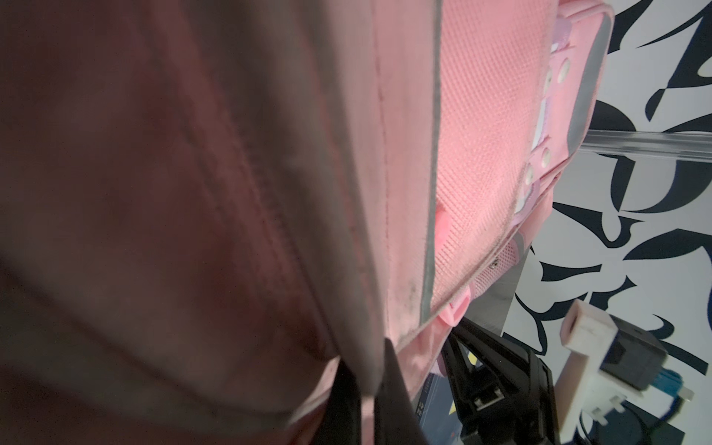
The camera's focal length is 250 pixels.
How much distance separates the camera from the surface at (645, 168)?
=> approx. 20.8 in
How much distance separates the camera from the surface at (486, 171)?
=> approx. 4.5 in
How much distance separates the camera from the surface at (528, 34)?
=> approx. 3.6 in
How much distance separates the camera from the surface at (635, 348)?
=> approx. 6.4 in
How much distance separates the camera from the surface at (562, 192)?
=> approx. 23.8 in
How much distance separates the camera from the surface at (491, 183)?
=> approx. 4.8 in
